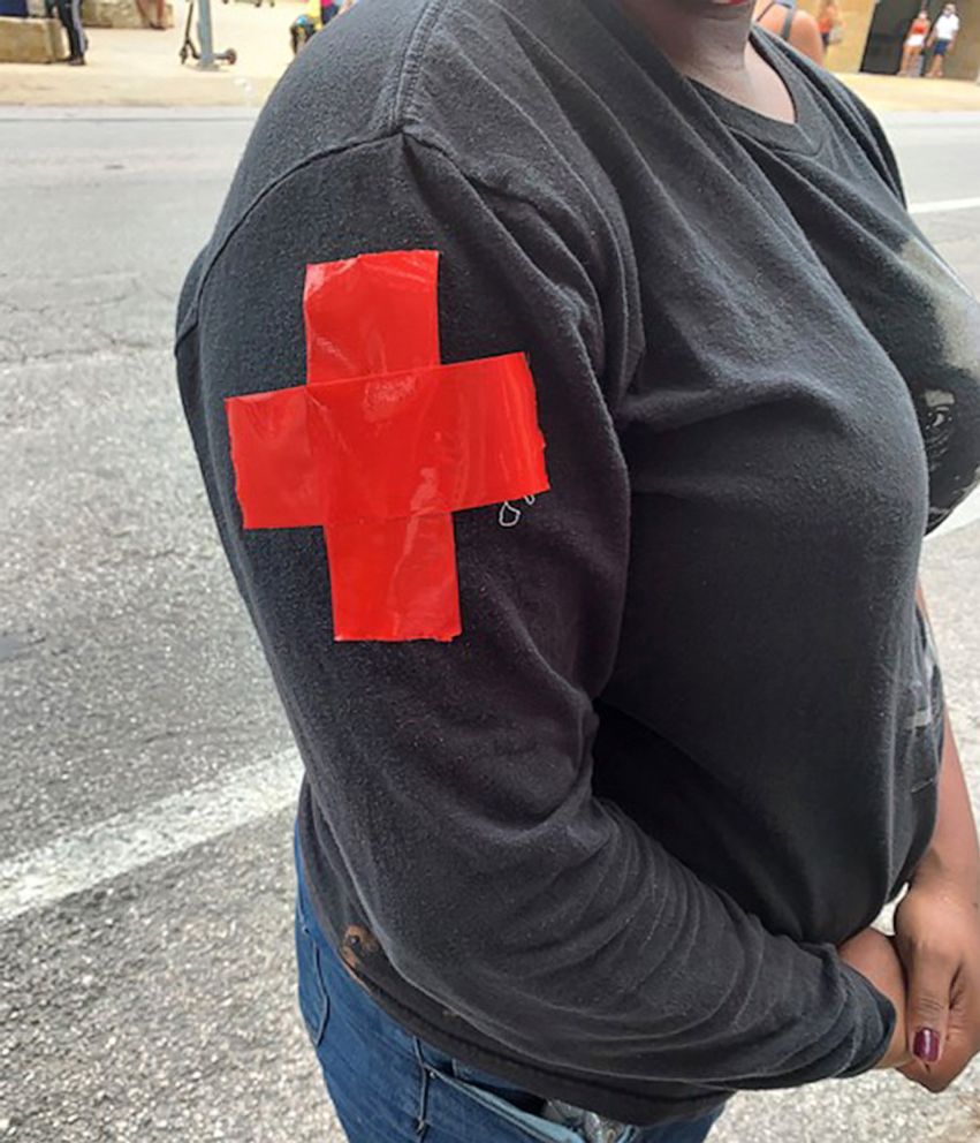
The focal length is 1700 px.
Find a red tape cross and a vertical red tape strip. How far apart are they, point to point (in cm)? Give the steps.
Red tape cross: pixel (385, 444), depth ≈ 62.4 cm
Vertical red tape strip: pixel (369, 343), depth ≈ 61.5 cm
Offset across the image ≈ 3.6 cm
Depth offset = 62.4 - 61.5 = 0.9 cm
Total distance = √(offset across the image² + depth offset²) = √(3.6² + 0.9²) = 3.7 cm
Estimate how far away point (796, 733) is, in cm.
76.6
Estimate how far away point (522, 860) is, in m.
0.661
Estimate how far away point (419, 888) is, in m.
0.663
